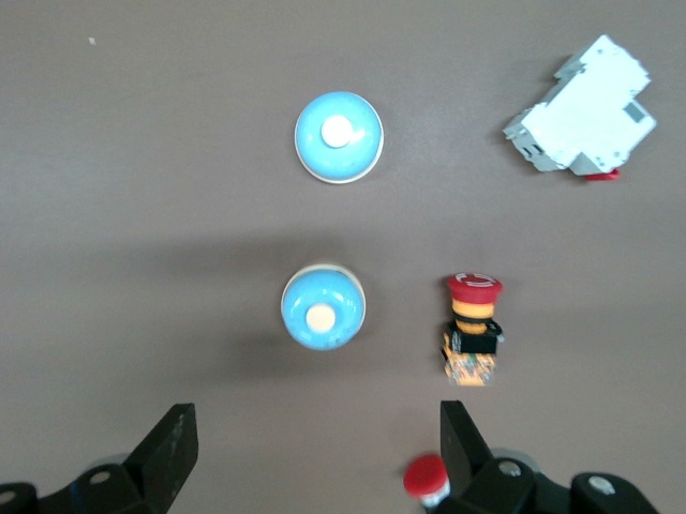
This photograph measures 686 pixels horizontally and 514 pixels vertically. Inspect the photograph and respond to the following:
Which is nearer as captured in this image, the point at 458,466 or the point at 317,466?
the point at 458,466

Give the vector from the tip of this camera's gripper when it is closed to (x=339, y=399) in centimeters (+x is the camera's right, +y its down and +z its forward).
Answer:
(0.6, 5.4, 17.0)

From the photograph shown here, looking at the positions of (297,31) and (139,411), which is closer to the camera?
(297,31)

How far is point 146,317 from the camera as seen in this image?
1.067 feet

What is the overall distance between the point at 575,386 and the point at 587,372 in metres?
0.015

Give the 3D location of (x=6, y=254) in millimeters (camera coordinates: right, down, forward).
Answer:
(-263, -3, 319)

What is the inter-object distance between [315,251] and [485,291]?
0.414 ft

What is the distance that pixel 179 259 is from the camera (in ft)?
1.044

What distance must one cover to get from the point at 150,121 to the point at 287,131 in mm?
101

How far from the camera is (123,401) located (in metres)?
0.336

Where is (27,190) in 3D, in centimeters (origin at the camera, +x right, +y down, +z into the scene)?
(-24.1, -5.2, 31.1)

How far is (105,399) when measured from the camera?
336 mm

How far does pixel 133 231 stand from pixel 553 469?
0.388 m

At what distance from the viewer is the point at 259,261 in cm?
31.8

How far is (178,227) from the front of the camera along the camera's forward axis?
315 millimetres

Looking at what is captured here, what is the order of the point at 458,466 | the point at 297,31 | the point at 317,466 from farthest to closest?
1. the point at 317,466
2. the point at 297,31
3. the point at 458,466

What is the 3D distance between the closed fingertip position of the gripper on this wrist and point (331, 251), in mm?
166

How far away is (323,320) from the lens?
0.287 meters

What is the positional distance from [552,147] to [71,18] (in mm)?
346

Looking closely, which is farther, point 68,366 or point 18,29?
point 68,366

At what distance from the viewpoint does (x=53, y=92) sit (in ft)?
0.987

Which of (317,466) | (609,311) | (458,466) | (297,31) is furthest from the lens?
(317,466)

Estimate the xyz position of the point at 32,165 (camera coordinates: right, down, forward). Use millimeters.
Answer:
(-235, -70, 309)

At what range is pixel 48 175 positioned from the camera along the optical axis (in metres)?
0.310

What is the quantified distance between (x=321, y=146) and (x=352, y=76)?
0.066 m

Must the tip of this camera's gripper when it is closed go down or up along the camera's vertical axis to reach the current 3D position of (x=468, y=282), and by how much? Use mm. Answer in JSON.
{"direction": "up", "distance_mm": 43}

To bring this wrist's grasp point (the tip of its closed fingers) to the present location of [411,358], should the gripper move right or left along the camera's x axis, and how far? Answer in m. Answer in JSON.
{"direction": "right", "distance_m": 0.063}
